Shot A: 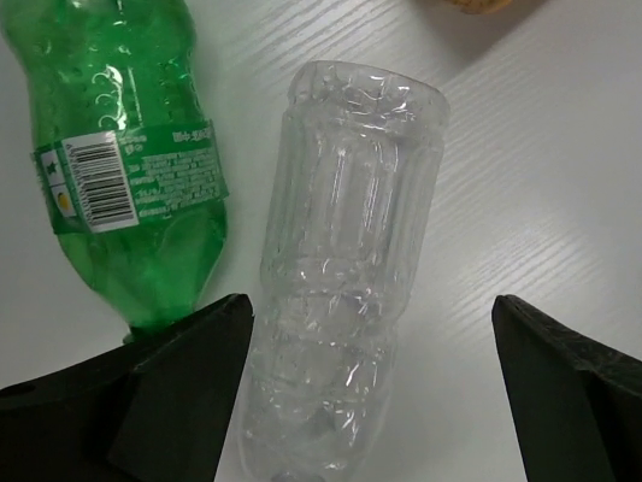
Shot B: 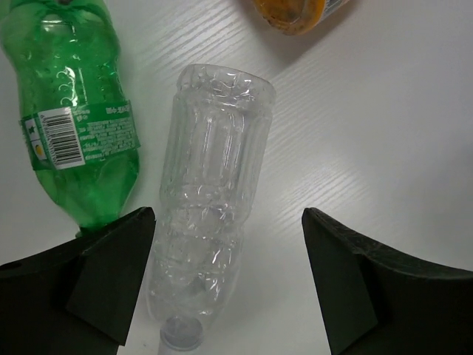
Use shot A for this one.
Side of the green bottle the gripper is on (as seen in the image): right
